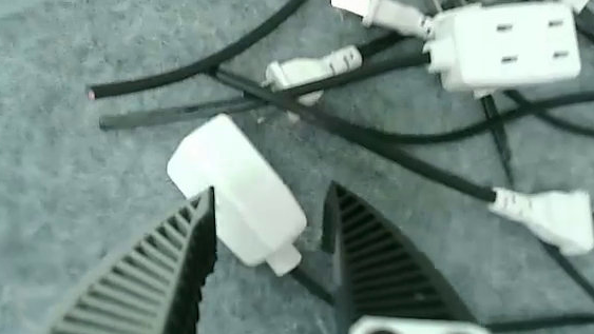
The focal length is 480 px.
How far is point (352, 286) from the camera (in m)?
0.089
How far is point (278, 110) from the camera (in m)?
0.200
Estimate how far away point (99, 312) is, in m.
0.083
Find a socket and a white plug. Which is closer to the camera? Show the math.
Socket: pixel (229, 175), depth: about 15.9 cm
White plug: pixel (545, 216), depth: about 18.5 cm
Compare the depths: 15.9 < 18.5
Closer to the camera: socket
